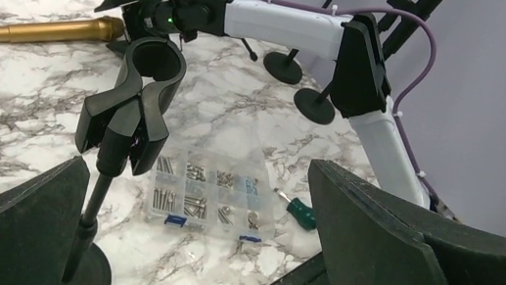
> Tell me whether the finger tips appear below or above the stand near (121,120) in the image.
below
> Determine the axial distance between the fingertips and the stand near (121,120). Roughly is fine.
6 centimetres
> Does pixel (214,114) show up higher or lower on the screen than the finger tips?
higher
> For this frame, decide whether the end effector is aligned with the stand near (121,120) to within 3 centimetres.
nope
